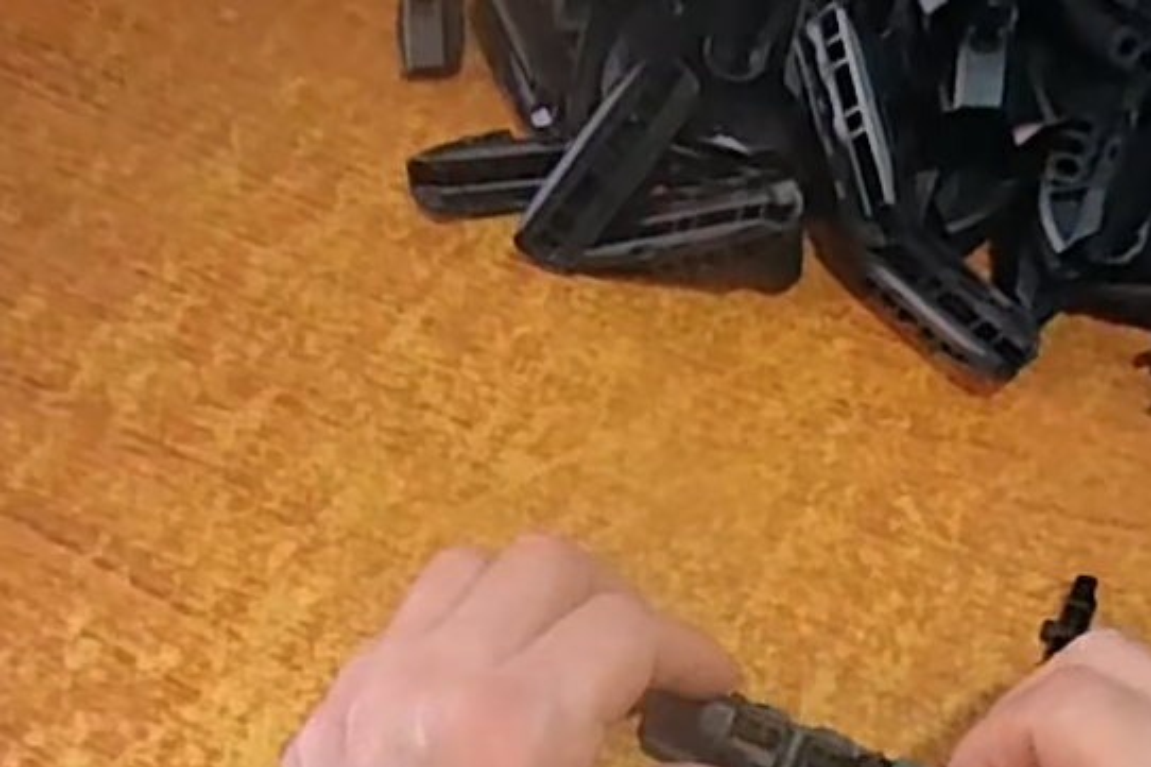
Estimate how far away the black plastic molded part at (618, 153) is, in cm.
40.9
